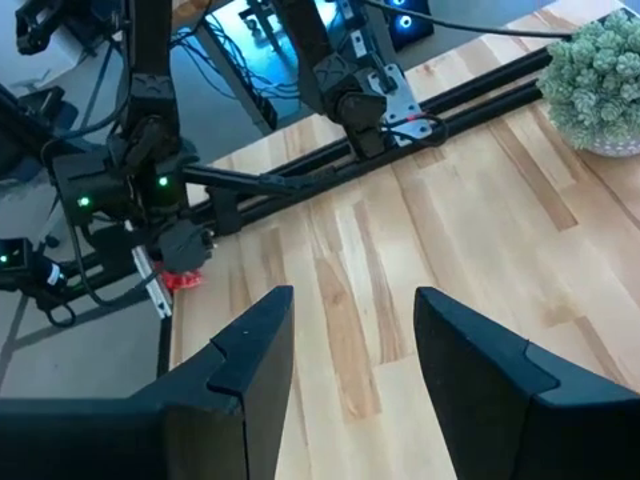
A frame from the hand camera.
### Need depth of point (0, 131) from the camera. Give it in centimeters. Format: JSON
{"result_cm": 49.2}

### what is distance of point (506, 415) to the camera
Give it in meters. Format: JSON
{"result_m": 0.067}

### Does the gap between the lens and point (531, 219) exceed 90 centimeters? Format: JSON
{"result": false}

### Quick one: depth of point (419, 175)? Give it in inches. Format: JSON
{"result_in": 23.5}

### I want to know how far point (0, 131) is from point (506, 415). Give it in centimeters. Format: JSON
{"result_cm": 59.8}

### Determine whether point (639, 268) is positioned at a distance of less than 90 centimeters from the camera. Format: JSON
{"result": true}

